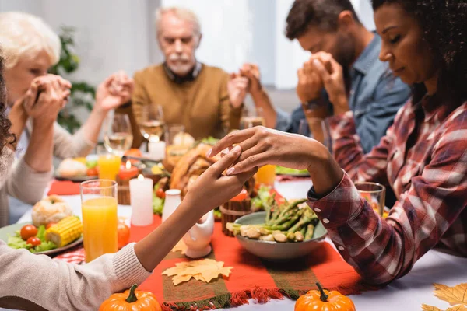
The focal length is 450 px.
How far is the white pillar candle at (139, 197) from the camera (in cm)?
152.1
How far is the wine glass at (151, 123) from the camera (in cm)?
248.8
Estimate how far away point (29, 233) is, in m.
1.308
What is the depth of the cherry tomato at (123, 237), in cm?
131.3
